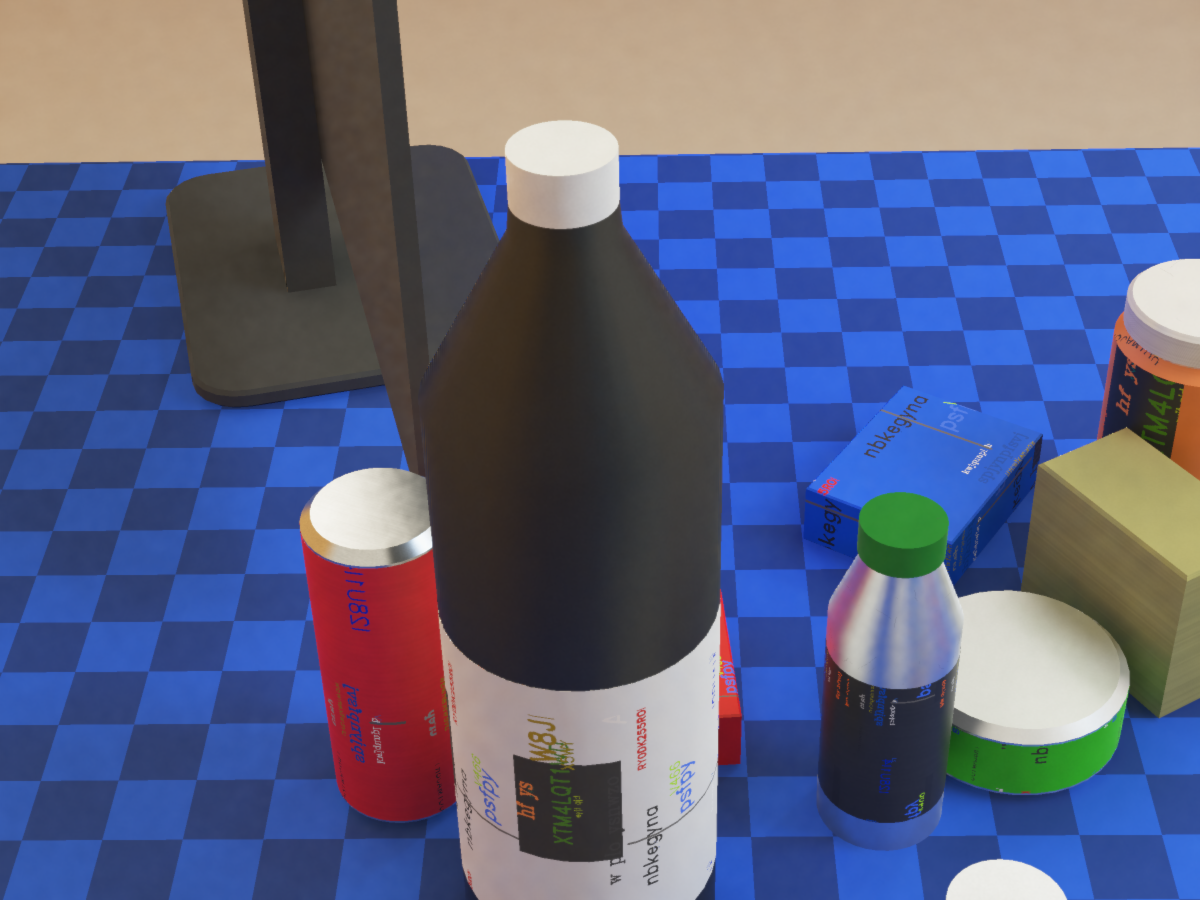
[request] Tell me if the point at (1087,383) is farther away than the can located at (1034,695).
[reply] Yes.
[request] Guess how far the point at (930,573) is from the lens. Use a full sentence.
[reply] The z-distance from the camera to the point at (930,573) is 26.8 inches.
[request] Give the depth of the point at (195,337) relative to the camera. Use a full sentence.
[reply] In camera coordinates, the point at (195,337) has a depth of 39.6 inches.
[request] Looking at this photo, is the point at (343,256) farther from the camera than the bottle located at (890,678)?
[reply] Yes.
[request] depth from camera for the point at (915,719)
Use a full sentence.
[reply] Looking through the camera, the point at (915,719) is about 27.7 inches away.
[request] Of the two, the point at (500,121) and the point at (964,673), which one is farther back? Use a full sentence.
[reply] Between the point at (500,121) and the point at (964,673), the one lying at greater depth is the point at (500,121).
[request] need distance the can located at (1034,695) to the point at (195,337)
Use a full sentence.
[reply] The real-world distance between the can located at (1034,695) and the point at (195,337) is approximately 18.3 inches.
